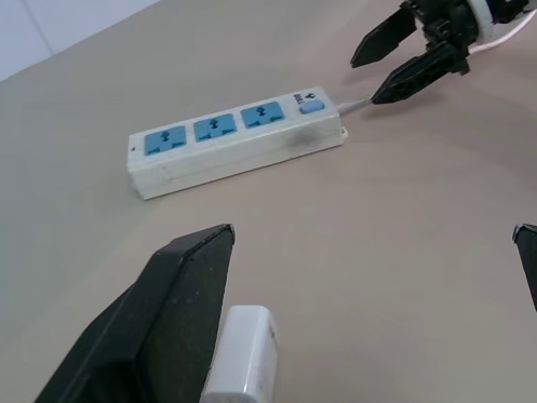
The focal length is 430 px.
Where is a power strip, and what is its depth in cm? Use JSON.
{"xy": [197, 151], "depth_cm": 32.0}
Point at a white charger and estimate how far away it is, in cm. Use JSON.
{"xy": [240, 385], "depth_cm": 18.4}
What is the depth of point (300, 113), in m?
0.34
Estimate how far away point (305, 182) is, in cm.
32.7
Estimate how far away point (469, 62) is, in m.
0.43
